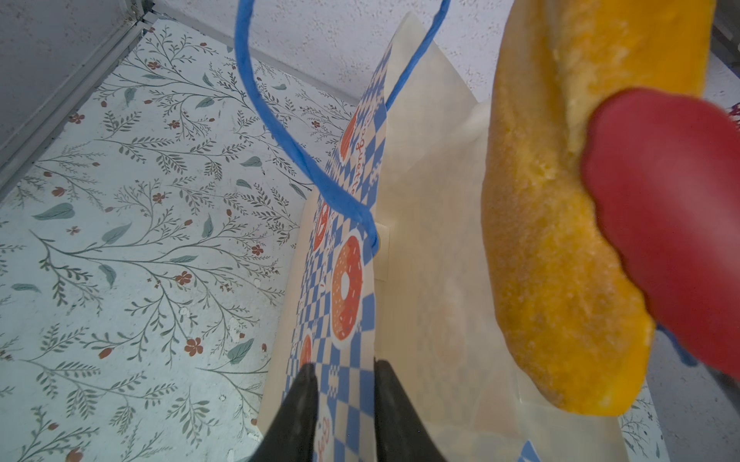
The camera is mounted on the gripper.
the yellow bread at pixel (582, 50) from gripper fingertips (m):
0.127
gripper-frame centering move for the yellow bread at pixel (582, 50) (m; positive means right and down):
(0.074, -0.098)
